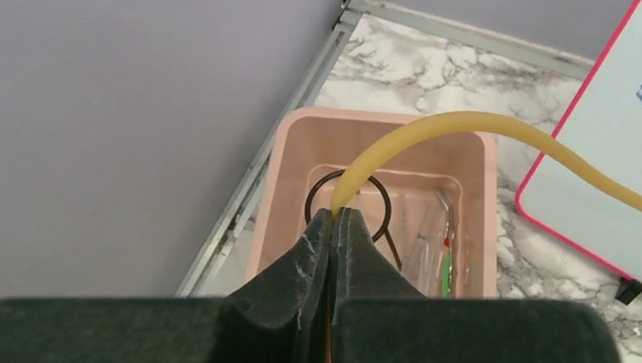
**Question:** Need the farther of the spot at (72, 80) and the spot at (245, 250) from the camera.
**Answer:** The spot at (245, 250), by depth.

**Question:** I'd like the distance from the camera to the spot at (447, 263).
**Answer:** Roughly 50.0 cm.

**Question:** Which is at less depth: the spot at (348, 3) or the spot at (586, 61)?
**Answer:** The spot at (586, 61).

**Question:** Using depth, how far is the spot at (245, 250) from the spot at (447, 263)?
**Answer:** It's about 24.0 cm.

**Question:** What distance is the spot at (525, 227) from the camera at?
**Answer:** 53.1 cm.

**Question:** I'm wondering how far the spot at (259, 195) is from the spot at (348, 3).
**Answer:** I get 34.1 cm.

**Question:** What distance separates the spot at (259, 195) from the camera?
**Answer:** I'd say 61.0 cm.

